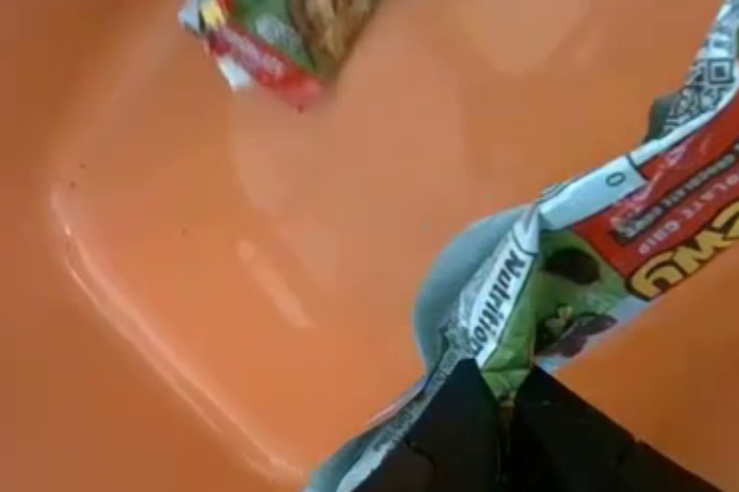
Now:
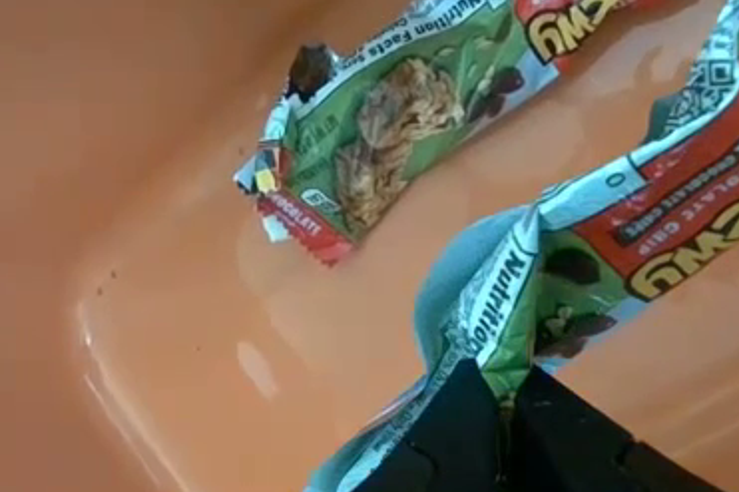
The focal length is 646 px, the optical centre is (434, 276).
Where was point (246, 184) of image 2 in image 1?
[192, 22]
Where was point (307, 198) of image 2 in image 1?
[263, 31]
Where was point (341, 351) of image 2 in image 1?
[327, 207]
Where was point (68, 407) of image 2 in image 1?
[60, 305]
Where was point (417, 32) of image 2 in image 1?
out of view
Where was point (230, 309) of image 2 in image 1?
[206, 180]
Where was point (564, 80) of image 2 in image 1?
out of view
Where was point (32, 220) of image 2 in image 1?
out of view
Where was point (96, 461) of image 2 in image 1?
[97, 356]
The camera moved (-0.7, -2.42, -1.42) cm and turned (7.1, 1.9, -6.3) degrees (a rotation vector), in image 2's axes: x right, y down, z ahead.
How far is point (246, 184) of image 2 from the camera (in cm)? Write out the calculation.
Match in image 1: (192, 22)
Lens distortion: small
Without the rotation = (192, 22) rotated by (-7.1, -1.9, 6.3) degrees = (202, 83)
Disparity in y = 83 - 184 = -101 px
Pixels from centre = 83 - 276 = -193 px
Depth = (focal length * move down - pixels from centre * move ahead) / disparity = (646 * (-2.42) - (-193) * (-1.42)) / (-101) = (-1563.32 - 274.06) / (-101) = -1837.38 / (-101) = 18.2 cm
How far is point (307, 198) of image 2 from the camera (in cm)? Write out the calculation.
Match in image 1: (263, 31)
Lens distortion: small
Without the rotation = (263, 31) rotated by (-7.1, -1.9, 6.3) degrees = (270, 99)
Disparity in y = 99 - 198 = -99 px
Pixels from centre = 99 - 276 = -177 px
Depth = (focal length * move down - pixels from centre * move ahead) / disparity = (646 * (-2.42) - (-177) * (-1.42)) / (-99) = (-1563.32 - 251.34) / (-99) = -1814.66 / (-99) = 18.3 cm
